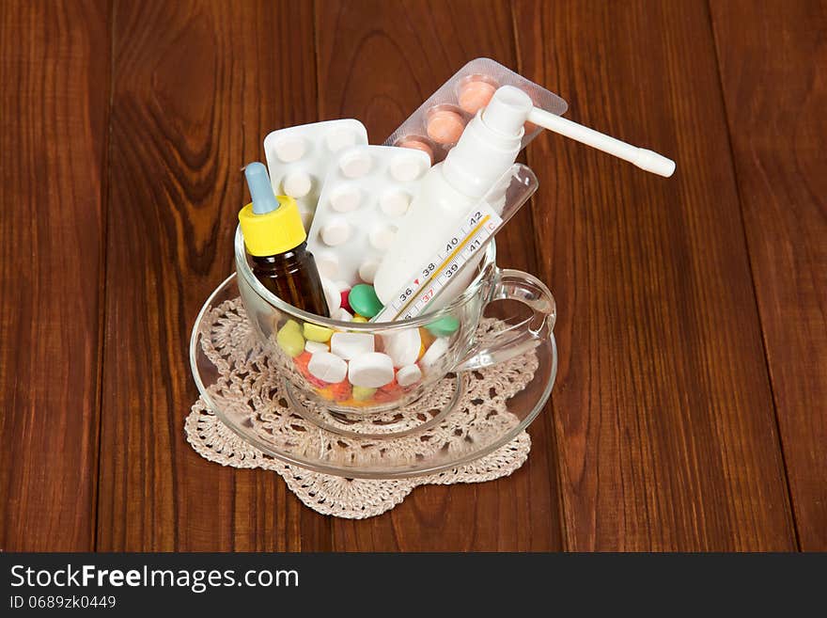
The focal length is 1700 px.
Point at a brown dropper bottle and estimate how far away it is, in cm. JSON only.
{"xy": [280, 245], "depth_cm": 63.0}
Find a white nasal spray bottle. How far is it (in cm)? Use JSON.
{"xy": [478, 176], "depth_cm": 62.6}
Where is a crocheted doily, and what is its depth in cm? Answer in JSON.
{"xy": [348, 435], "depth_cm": 69.2}
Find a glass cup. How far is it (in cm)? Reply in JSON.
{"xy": [396, 341], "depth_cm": 65.0}
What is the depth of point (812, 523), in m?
0.695
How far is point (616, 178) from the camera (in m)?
0.813
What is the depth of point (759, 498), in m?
0.702
